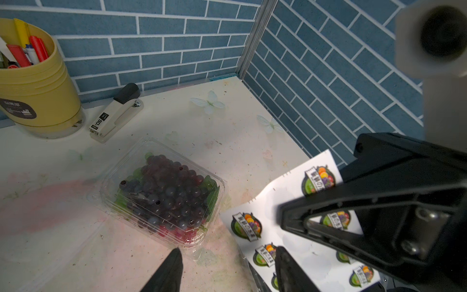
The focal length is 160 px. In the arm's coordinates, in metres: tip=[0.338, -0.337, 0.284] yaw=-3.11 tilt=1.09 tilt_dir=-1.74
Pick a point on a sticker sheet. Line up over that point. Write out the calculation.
Sticker sheet: at (336, 273)
Spot straight below the gripper: (177, 266)
Error right in the image ≈ 0.084 m
Error up in the image ≈ -0.011 m
Image right, in the arm's axes = (cos(yaw), sin(yaw)) = (cos(-3.11), sin(-3.11)) = (-1.000, -0.032)
Image up, in the arm's axes = (-sin(yaw), cos(yaw)) = (0.032, -1.000)
Move = error right × image right + error up × image up = 0.084 × (-1.000, -0.032) + (-0.011) × (0.032, -1.000) = (-0.084, 0.008) m
Goal = tip + move = (0.338, -0.337) + (-0.084, 0.008) = (0.254, -0.329) m
Distance to move = √((-0.084)² + 0.008²) = 0.084 m
Lined up already (within 0.02 m)? 0.084 ≥ 0.02, so no
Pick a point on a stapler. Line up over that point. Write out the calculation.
Stapler: at (125, 105)
Spot straight below the gripper: (177, 266)
Error right in the image ≈ -0.173 m
Error up in the image ≈ 0.298 m
Image right, in the arm's axes = (cos(yaw), sin(yaw)) = (cos(-3.11), sin(-3.11)) = (-1.000, -0.032)
Image up, in the arm's axes = (-sin(yaw), cos(yaw)) = (0.032, -1.000)
Move = error right × image right + error up × image up = -0.173 × (-1.000, -0.032) + 0.298 × (0.032, -1.000) = (0.183, -0.292) m
Goal = tip + move = (0.338, -0.337) + (0.183, -0.292) = (0.521, -0.629) m
Distance to move = √(0.183² + (-0.292)²) = 0.345 m
Lined up already (within 0.02 m)? 0.345 ≥ 0.02, so no
